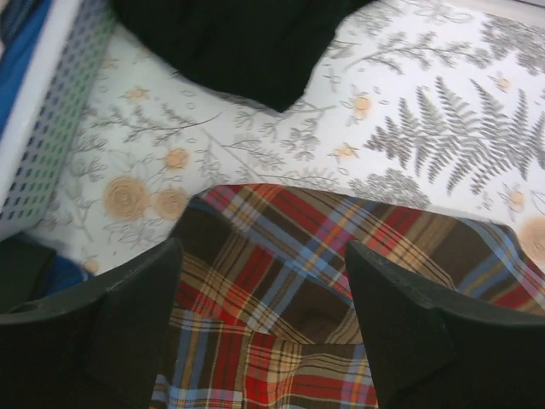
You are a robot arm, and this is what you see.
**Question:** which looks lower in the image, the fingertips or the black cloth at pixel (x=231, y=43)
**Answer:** The fingertips are lower in the image.

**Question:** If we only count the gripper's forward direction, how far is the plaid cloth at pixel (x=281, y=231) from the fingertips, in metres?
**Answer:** It's 0.068 m.

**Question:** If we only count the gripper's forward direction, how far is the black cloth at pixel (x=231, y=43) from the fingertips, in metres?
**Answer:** It's 0.174 m.

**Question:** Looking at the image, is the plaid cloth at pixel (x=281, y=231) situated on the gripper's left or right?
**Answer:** I'd say right.

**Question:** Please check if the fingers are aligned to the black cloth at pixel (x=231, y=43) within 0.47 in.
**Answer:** no

